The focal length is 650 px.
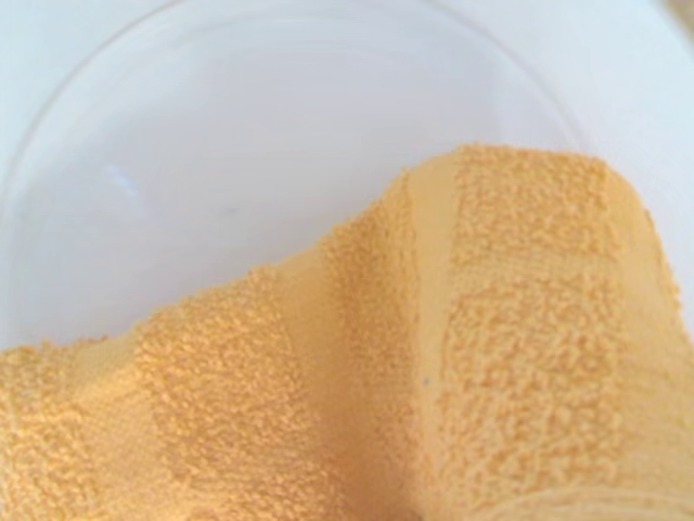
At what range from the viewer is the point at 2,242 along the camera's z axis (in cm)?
15.1
